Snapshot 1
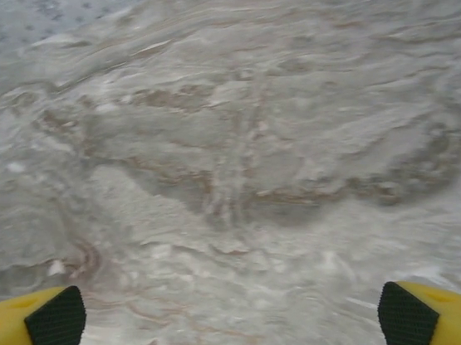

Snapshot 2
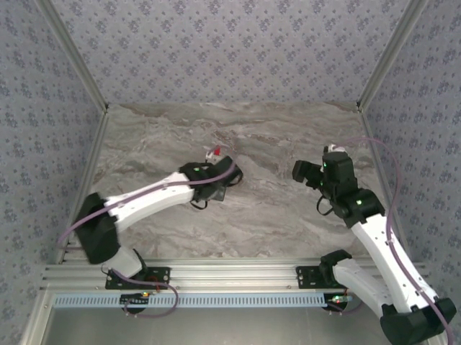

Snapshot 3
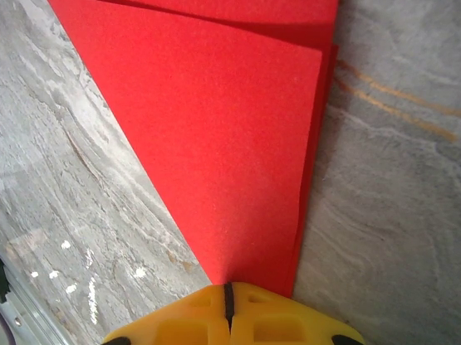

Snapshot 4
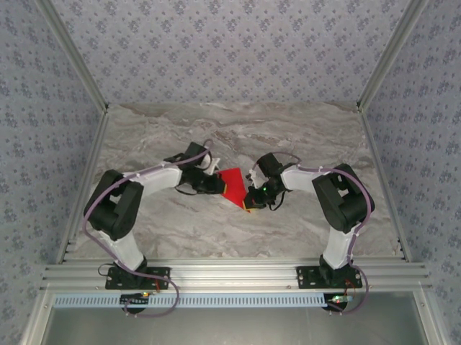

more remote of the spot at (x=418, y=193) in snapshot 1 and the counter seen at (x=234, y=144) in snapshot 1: the counter seen at (x=234, y=144) in snapshot 1
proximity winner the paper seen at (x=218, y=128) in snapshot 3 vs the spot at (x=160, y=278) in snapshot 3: the paper seen at (x=218, y=128) in snapshot 3
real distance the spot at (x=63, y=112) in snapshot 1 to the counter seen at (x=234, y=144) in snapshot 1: 27.7 cm
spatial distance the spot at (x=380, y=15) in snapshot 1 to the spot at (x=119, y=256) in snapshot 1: 41.5 cm
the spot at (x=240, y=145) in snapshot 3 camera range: 7.2 cm
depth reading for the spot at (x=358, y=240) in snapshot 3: 6.4 cm
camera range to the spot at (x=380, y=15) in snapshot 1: 39.1 cm
